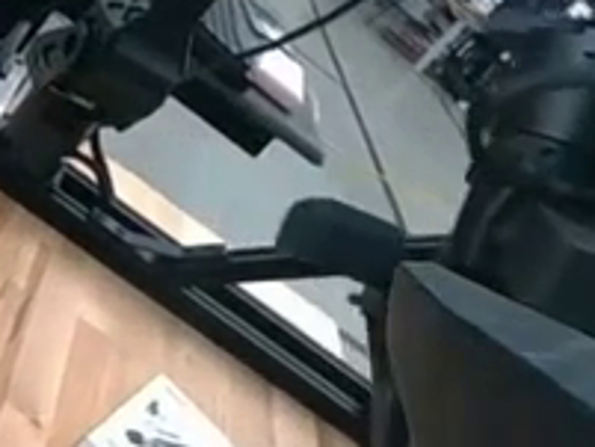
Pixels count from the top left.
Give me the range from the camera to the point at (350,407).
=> 99.0cm
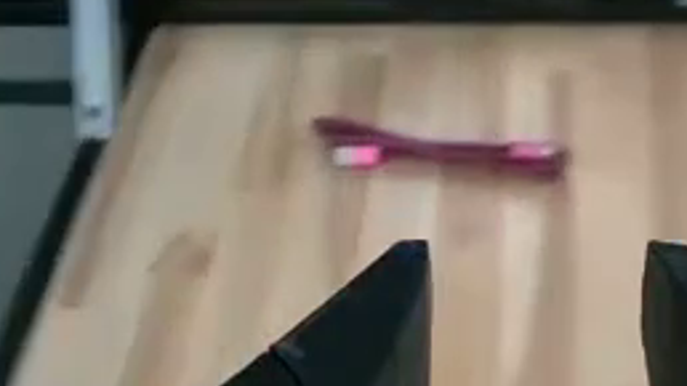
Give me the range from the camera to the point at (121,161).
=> 61.2cm
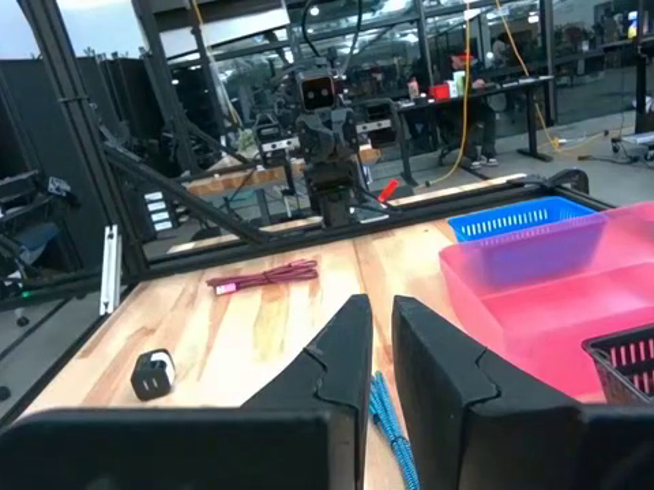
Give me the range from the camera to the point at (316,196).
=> 75.7cm
